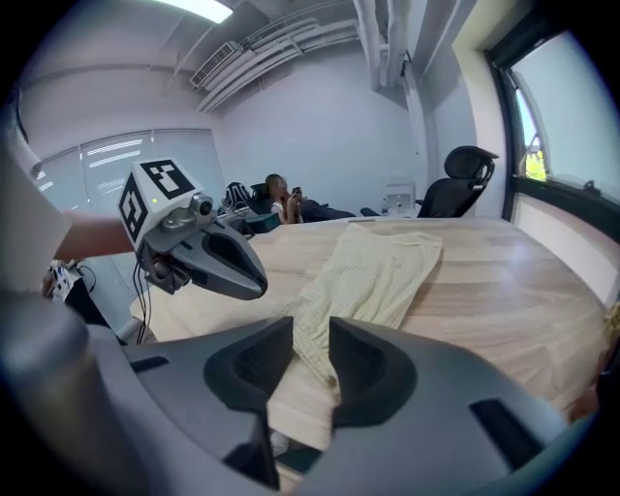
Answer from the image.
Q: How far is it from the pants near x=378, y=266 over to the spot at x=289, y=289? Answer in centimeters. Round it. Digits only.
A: 19
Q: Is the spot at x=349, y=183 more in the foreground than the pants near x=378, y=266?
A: Nope.
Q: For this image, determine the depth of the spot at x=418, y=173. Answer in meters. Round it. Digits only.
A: 1.22
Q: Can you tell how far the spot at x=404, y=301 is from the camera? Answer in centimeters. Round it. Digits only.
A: 19
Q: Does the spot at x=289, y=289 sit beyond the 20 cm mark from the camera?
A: Yep.
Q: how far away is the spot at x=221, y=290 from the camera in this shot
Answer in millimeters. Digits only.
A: 130
